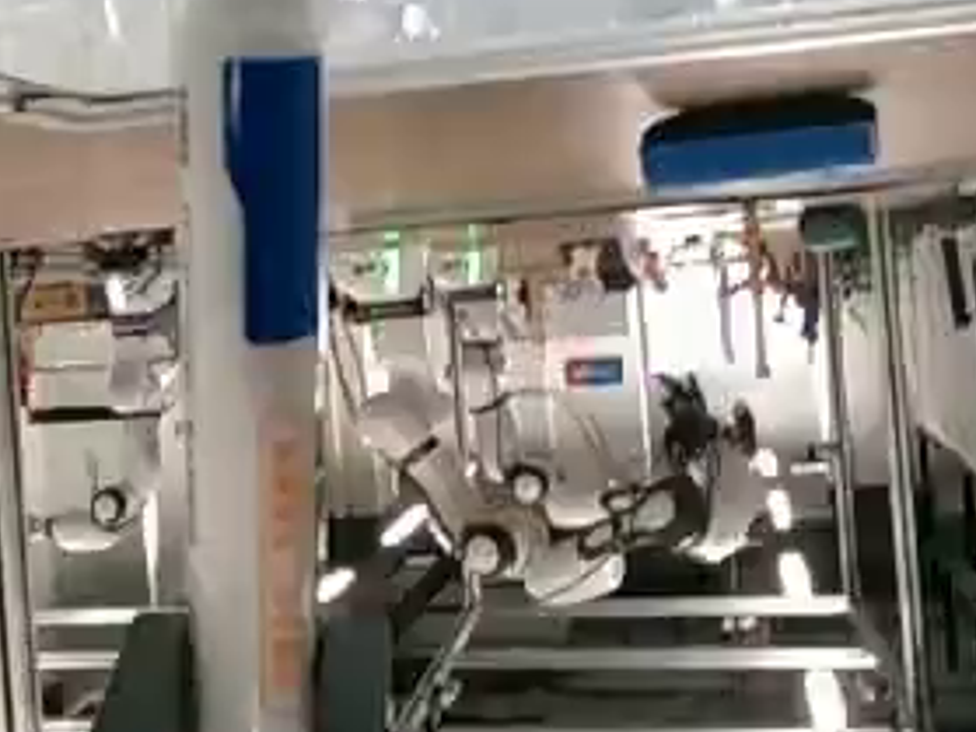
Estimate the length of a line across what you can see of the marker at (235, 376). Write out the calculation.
Actual span ~ 1.2 cm
Edge pixels: (187, 377), (317, 375)
Span in the image = sqrt((317 - 187)**2 + (377 - 375)**2) = 130 px
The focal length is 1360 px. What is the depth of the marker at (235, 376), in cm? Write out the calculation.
Depth = focal length * actual span / span in the image = 1360 * 1.2 / 130 = 12.6 cm
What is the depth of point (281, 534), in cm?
13.3
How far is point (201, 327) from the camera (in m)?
0.130
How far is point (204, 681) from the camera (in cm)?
13.8
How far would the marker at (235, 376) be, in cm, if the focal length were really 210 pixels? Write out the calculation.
Depth = focal length * actual span / span in the image = 210 * 1.2 / 130 = 1.9 cm
